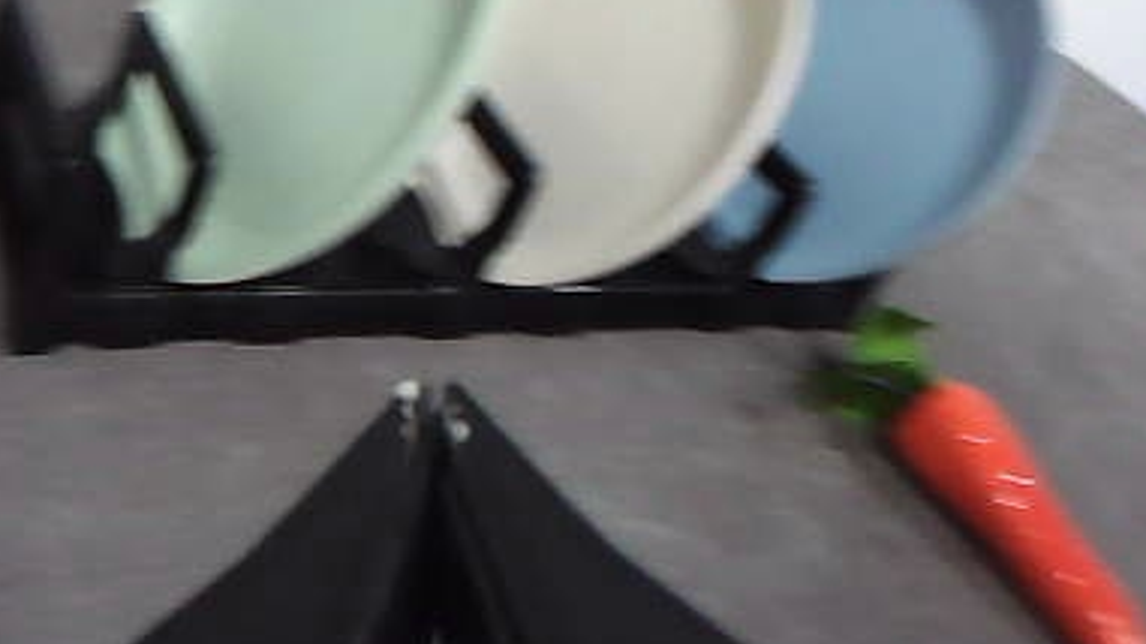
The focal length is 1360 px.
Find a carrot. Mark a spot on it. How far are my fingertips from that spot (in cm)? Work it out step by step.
Where the fingertips would meet: pixel (431, 431), depth ≈ 13.3 cm
Carrot: pixel (955, 437), depth ≈ 54.8 cm
Ahead = object depth - fingertip depth = 54.8 - 13.3 = 41.5 cm
Right of the fingertips ≈ 20.9 cm
Down from the fingertips ≈ 8.6 cm
Straight-line distance = √(ahead² + right² + down²) = √(41.5² + 20.9² + 8.6²) = 47.3 cm
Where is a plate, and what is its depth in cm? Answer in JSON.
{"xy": [921, 109], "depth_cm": 63.6}
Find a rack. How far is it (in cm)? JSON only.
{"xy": [85, 281], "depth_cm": 47.3}
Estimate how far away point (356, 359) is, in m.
0.519
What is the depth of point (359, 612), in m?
0.088
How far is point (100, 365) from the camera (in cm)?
46.8
